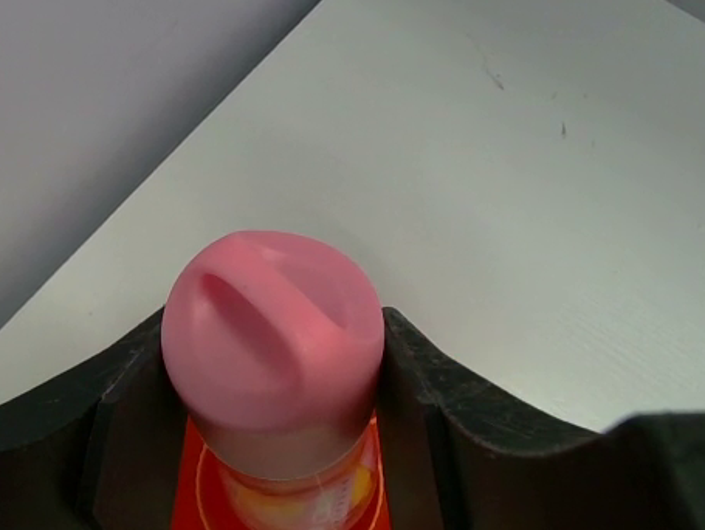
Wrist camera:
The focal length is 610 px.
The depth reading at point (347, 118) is 0.38 m.
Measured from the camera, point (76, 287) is 0.33 m away.
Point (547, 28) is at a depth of 0.42 m.
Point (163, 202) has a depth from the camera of 0.35 m.
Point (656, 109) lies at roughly 0.40 m from the camera.
